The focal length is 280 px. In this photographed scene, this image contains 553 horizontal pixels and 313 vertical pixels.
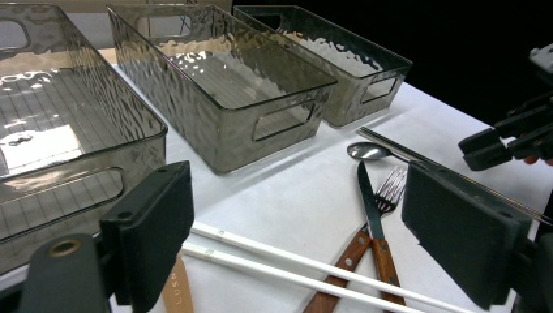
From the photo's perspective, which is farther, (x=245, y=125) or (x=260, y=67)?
(x=260, y=67)

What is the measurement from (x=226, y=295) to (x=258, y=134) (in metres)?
0.15

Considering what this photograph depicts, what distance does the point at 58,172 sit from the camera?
0.505 feet

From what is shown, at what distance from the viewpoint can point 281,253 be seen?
218 mm

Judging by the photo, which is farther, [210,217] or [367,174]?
[367,174]

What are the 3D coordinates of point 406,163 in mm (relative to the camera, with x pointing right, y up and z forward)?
(164, -8, 356)

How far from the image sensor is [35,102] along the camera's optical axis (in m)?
0.29

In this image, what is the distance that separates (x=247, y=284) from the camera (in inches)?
7.93

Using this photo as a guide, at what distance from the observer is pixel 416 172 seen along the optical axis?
3.56 inches

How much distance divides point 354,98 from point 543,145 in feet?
0.63

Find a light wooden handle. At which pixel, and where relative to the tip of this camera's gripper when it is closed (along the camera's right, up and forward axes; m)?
(175, 287), offset (-0.073, -0.075, 0.064)

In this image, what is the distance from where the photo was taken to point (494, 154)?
0.31 metres

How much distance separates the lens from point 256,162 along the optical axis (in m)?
0.30

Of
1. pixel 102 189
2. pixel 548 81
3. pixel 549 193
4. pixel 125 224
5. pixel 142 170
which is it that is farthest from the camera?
pixel 549 193

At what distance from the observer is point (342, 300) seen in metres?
0.21

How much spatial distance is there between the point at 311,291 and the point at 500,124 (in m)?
0.30

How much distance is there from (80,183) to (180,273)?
12.3cm

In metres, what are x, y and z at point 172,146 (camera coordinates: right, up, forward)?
(-0.107, 0.011, 0.292)
